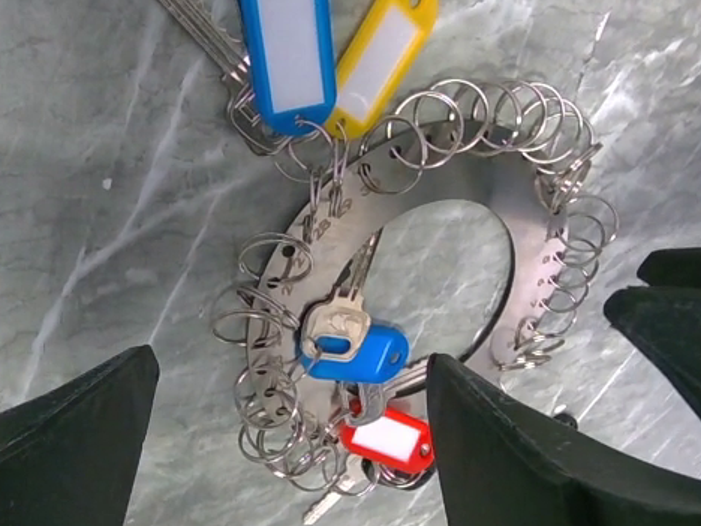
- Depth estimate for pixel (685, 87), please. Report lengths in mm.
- 244 mm
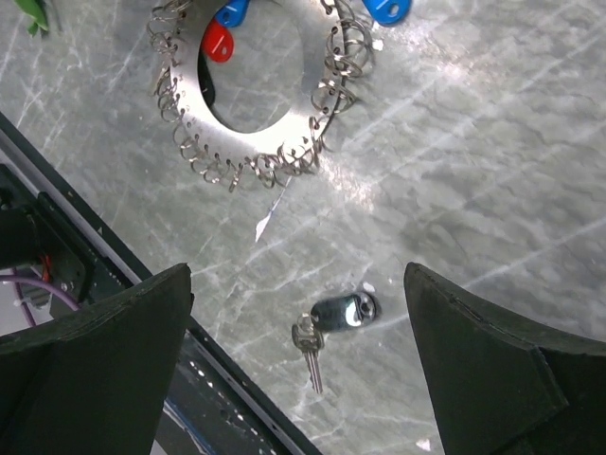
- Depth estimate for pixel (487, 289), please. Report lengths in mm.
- 201 mm
